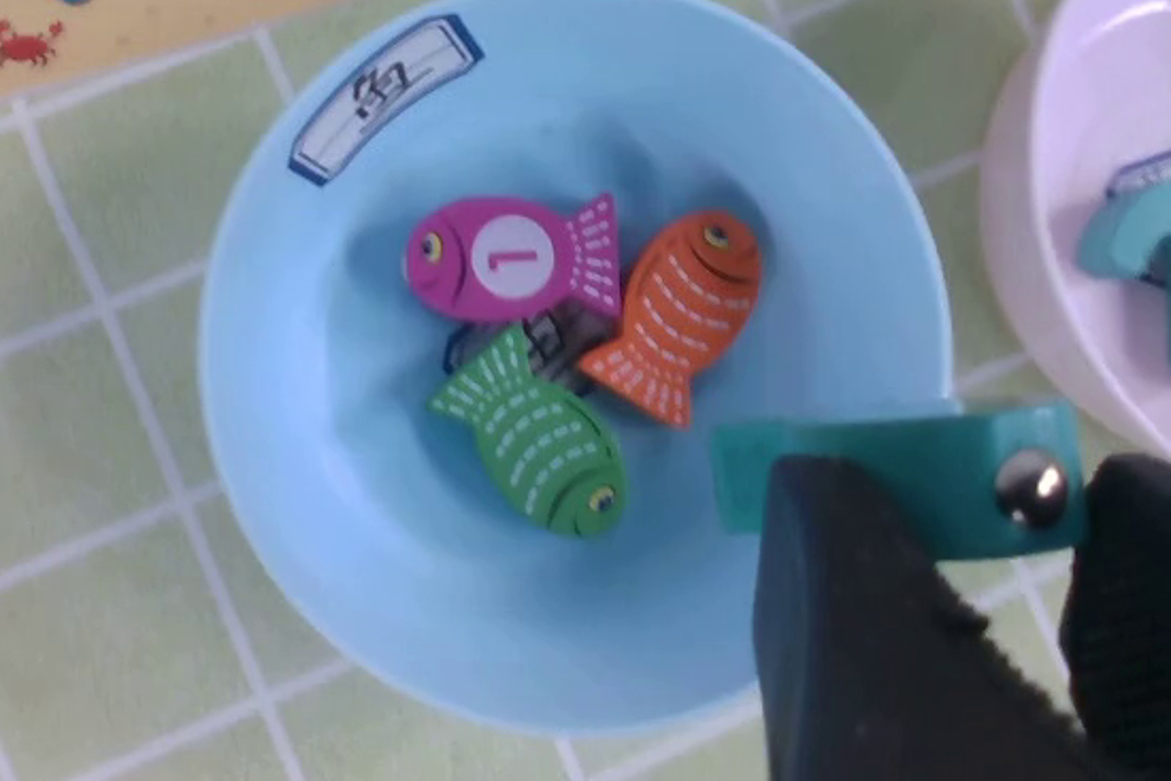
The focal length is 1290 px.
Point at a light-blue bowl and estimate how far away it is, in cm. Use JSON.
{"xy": [633, 90], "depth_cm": 24.1}
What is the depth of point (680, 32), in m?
0.223
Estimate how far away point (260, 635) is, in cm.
24.5
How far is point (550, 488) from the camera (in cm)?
23.5
